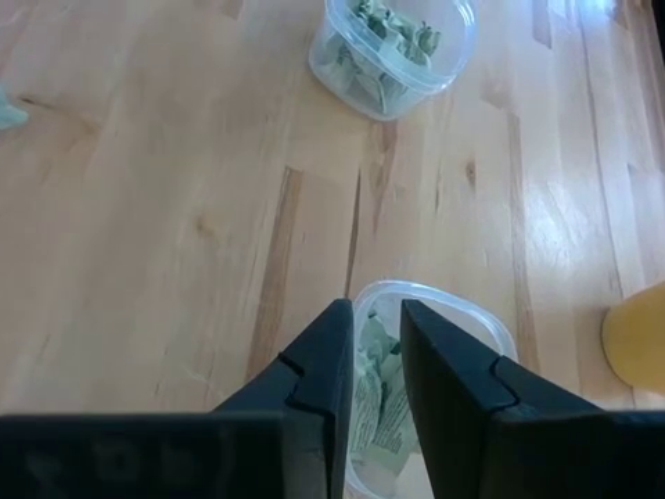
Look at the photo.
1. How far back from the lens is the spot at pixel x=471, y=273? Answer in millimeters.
278 mm.
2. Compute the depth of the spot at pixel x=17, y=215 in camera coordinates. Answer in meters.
0.183 m.
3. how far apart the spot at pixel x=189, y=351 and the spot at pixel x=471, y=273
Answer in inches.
6.7 in.
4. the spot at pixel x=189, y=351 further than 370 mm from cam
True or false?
False.
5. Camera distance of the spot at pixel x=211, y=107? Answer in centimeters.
23.5 cm.
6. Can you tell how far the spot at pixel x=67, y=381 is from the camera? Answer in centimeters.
17.4 cm.
